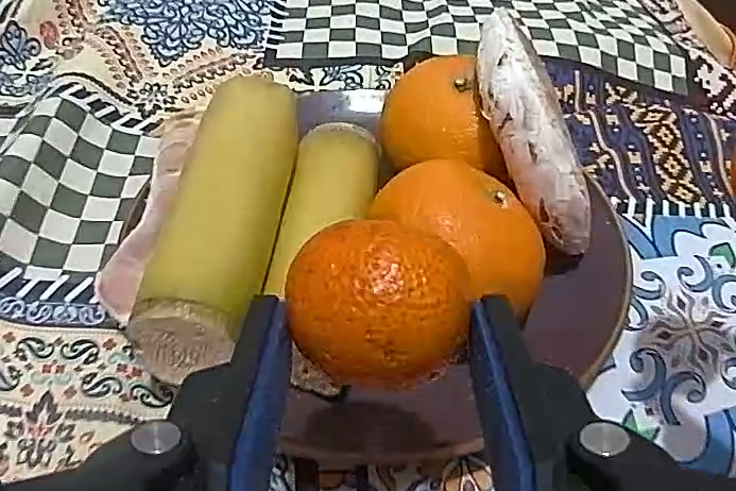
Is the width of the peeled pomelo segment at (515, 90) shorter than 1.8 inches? Yes
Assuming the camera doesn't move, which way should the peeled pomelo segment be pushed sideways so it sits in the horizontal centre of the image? left
